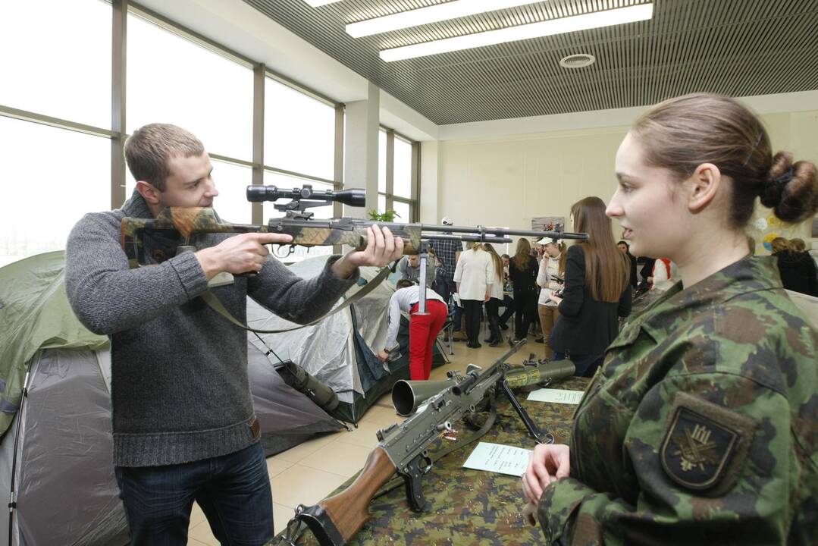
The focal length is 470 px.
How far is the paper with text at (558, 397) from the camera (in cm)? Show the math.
Edges: (529, 393), (581, 398)
Actual size ≈ 21.2 cm
Apparent size = √((581 − 529)² + (398 − 393)²) = 52 px
Distance = focal length × actual size ÷ apparent size = 470 × 21.2 ÷ 52 = 191.6 cm
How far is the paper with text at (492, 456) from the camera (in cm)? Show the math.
Edges: (470, 453), (528, 463)
Actual size ≈ 17.2 cm
Apparent size = √((528 − 470)² + (463 − 453)²) = 59 px
Distance = focal length × actual size ÷ apparent size = 470 × 17.2 ÷ 59 = 137.0 cm
